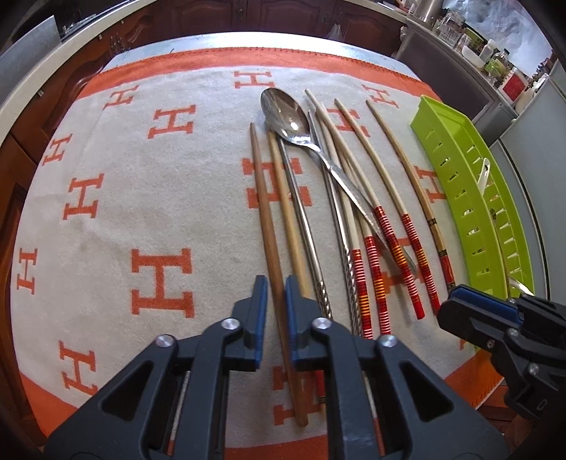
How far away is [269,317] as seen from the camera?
123mm

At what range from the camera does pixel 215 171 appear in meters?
0.158

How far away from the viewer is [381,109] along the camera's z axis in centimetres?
22.6

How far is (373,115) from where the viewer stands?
217 mm

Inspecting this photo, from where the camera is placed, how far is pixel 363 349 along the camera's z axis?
0.066 metres

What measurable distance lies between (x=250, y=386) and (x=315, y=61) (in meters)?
0.384

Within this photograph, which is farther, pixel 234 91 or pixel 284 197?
pixel 234 91

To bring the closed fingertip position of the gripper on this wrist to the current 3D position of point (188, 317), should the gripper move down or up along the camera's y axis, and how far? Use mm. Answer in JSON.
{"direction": "down", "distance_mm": 24}

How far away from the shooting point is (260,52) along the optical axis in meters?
0.252

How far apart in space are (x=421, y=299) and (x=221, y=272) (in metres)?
0.153

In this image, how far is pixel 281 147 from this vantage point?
17.3cm

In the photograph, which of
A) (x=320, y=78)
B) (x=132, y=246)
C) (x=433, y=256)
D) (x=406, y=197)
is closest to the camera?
(x=132, y=246)

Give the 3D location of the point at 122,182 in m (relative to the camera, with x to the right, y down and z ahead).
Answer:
(-0.128, -0.033, 0.145)

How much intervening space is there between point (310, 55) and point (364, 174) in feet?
0.812

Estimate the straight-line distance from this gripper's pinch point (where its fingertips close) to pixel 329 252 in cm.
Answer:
4.1

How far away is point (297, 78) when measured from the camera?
227 millimetres

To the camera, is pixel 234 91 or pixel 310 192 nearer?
pixel 310 192

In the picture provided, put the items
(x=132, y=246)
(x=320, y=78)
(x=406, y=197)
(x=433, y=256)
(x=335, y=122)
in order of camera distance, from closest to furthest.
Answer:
(x=132, y=246) < (x=433, y=256) < (x=406, y=197) < (x=335, y=122) < (x=320, y=78)

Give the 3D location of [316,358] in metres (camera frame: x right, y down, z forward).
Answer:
(0.014, 0.047, 0.064)

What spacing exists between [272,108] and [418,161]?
0.166m

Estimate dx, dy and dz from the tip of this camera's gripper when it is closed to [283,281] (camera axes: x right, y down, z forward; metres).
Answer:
(0.004, 0.002, 0.002)

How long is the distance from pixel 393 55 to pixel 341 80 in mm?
941

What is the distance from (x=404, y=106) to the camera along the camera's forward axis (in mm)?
245

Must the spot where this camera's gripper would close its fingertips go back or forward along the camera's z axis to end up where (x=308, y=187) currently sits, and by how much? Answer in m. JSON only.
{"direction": "forward", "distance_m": 0.033}

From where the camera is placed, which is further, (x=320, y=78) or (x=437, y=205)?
(x=320, y=78)

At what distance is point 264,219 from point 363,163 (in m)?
0.107

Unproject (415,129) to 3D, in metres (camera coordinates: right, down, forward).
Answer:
(0.176, -0.118, 0.217)
